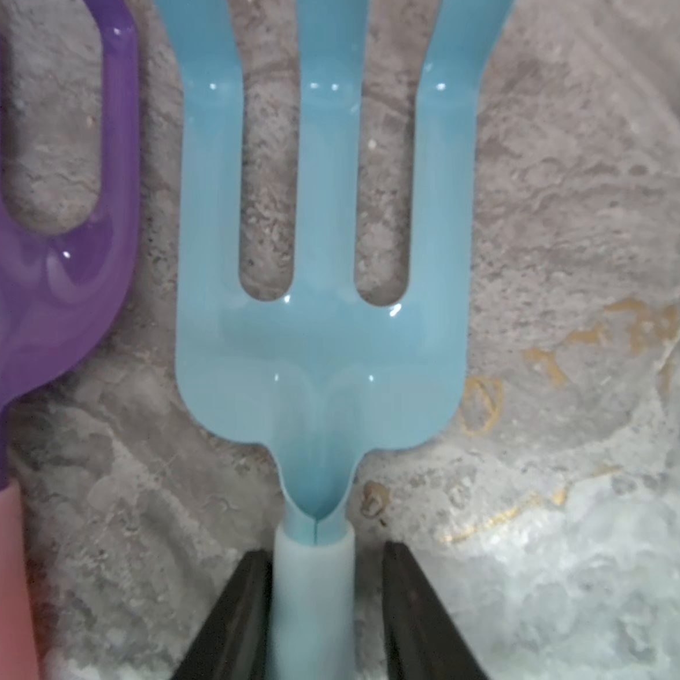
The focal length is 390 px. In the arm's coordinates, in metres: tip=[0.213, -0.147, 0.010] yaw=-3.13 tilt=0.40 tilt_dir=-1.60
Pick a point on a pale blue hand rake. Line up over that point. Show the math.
Pale blue hand rake: pixel (318, 374)
Where the gripper would land: (326, 561)
Gap right in the picture ≈ -0.001 m
Gap up in the picture ≈ 0.044 m
Picture right, in the arm's axes = (cos(yaw), sin(yaw)) = (cos(-3.13), sin(-3.13)) = (-1.000, -0.012)
Picture up, in the arm's axes = (-sin(yaw), cos(yaw)) = (0.012, -1.000)
Move = gap right × picture right + gap up × picture up = -0.001 × (-1.000, -0.012) + 0.044 × (0.012, -1.000) = (0.002, -0.044) m
Goal = tip + move = (0.213, -0.147) + (0.002, -0.044) = (0.215, -0.191) m
Length of the move = √(0.002² + (-0.044)²) = 0.044 m
Lined up already (within 0.02 m)? 0.044 ≥ 0.02, so no
